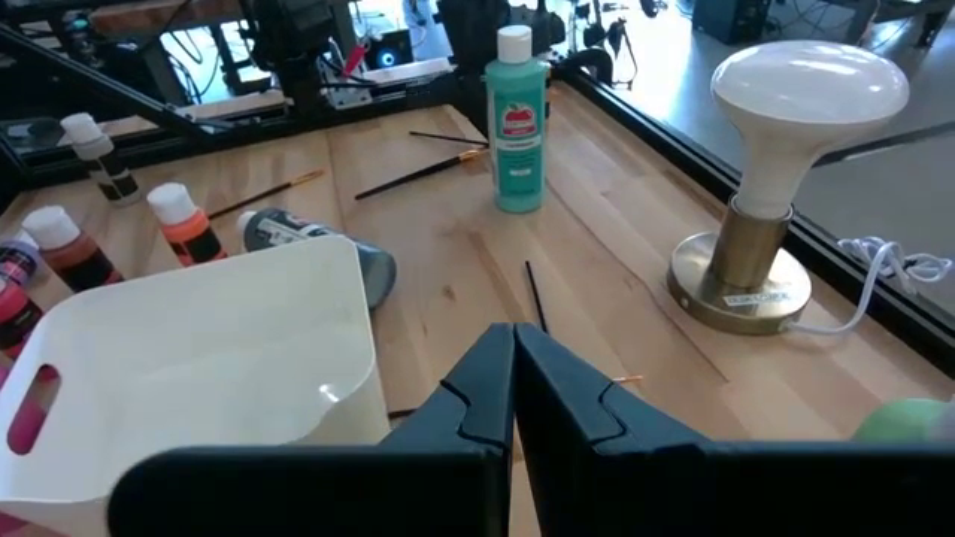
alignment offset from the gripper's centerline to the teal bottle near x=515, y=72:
right 21 mm, up 63 mm
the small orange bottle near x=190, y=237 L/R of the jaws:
left
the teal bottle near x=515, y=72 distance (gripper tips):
329 mm
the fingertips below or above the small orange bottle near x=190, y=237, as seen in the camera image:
below
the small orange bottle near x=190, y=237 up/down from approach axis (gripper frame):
down 57 mm
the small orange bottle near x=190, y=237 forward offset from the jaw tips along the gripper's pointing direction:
263 mm
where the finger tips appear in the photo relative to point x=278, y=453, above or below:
above
